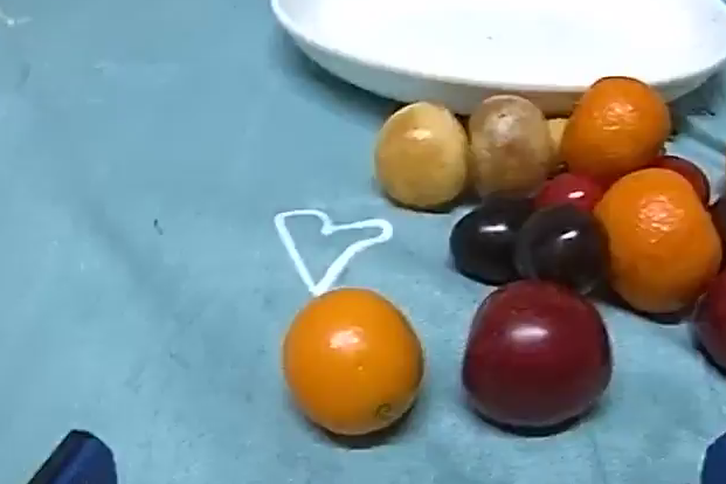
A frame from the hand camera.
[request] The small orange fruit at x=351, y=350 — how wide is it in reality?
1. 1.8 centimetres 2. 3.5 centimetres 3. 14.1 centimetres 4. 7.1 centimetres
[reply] 2
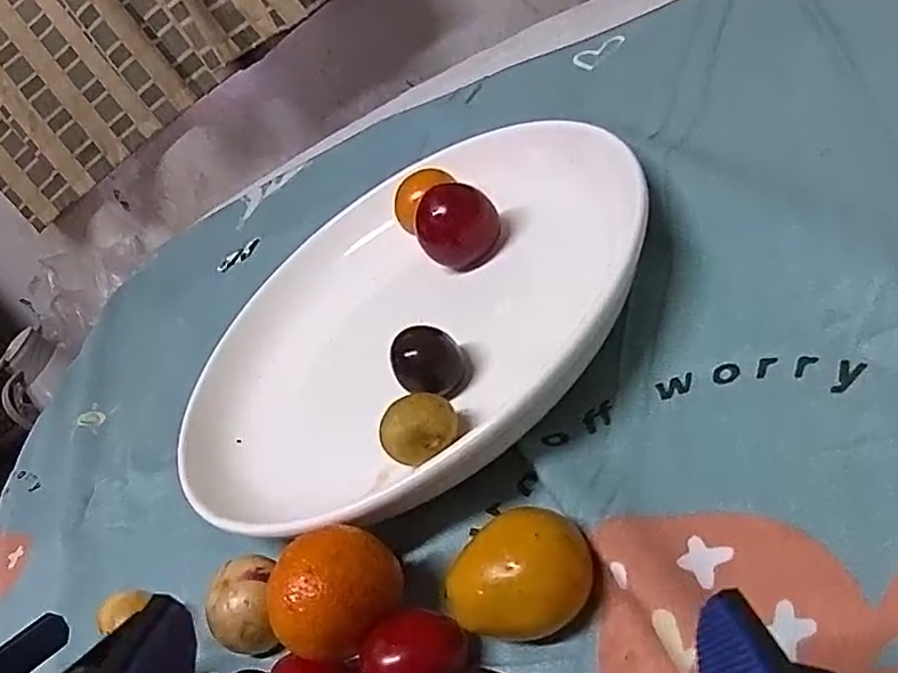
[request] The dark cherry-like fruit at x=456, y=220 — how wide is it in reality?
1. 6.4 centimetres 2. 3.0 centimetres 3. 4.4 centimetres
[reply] 3
